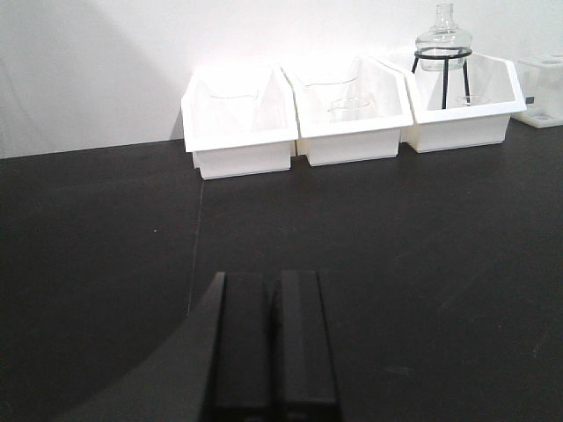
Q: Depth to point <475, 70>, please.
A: 71.2cm
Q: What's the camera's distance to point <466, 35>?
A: 62.2cm
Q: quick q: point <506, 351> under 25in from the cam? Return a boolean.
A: true
